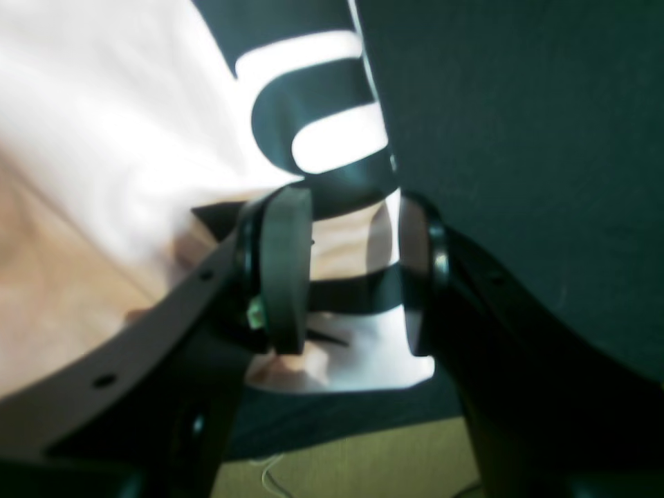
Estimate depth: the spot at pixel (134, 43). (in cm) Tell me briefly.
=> From the viewpoint of this photo, the spot at pixel (134, 43) is 13.0 cm away.
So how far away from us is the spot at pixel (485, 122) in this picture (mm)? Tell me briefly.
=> The spot at pixel (485, 122) is at a depth of 166 mm.
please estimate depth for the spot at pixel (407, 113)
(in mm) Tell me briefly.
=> From where the picture was taken, the spot at pixel (407, 113) is about 159 mm away.
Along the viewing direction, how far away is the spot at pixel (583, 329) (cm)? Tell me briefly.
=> The spot at pixel (583, 329) is at a depth of 21.2 cm.
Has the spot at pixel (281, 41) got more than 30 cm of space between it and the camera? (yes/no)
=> No.
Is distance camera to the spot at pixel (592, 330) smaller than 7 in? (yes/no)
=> No.
